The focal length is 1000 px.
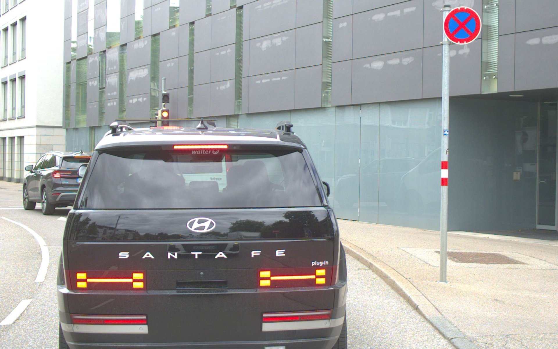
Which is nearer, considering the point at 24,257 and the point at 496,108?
the point at 24,257

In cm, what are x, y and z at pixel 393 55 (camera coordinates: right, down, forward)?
(263, -259, 2246)

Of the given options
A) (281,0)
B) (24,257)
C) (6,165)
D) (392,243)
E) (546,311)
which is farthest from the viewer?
(6,165)

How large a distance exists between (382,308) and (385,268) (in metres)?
2.49

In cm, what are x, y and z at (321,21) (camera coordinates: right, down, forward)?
(114, -380, 2557)

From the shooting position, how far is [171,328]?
19.0 ft

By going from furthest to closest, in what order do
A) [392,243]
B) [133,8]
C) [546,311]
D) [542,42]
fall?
[133,8]
[542,42]
[392,243]
[546,311]

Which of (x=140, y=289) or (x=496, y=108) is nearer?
(x=140, y=289)

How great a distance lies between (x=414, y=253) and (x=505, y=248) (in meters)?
2.59

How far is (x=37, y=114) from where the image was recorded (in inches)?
2250

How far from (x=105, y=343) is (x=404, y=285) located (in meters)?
5.72

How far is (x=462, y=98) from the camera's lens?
66.6ft

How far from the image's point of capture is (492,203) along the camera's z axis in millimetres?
21029

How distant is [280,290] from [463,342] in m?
2.78

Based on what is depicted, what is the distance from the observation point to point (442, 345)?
317 inches

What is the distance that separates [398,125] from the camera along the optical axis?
2245 cm

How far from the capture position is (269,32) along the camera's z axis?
93.5 feet

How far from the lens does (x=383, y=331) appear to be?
8.75 metres

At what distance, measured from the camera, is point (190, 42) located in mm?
34316

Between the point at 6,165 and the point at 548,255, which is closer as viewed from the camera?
the point at 548,255

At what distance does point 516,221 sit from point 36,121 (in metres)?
41.0

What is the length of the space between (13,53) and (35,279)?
180 ft

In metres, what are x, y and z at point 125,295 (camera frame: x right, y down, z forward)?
(-0.87, 0.71, 5.70)
